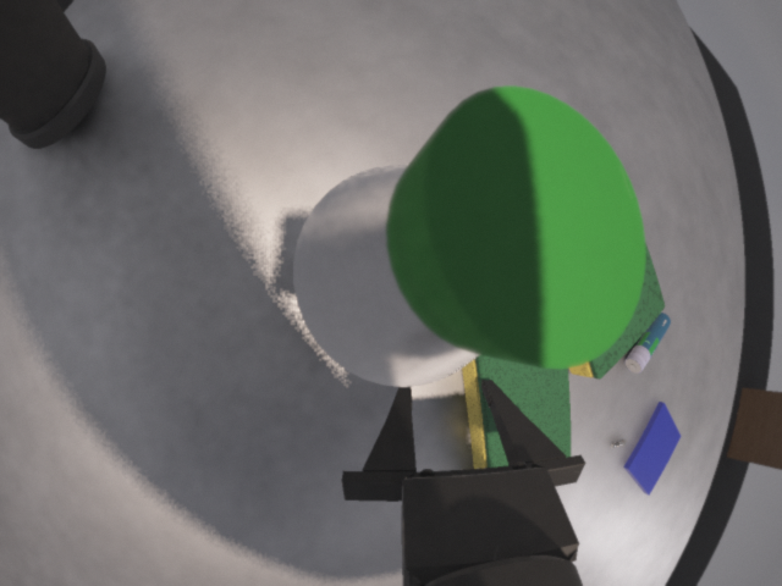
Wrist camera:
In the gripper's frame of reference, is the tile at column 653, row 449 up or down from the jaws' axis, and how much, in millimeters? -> Down 127 mm
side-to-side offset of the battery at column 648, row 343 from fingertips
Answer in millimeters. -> Right 192 mm
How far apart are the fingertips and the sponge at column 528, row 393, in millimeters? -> 54 mm
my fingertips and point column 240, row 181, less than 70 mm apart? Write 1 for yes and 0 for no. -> 0
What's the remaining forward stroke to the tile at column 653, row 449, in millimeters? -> 33 mm
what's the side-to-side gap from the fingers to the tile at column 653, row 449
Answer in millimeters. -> Right 234 mm
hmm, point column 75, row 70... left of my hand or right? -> Left
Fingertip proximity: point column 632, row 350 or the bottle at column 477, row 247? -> The bottle at column 477, row 247
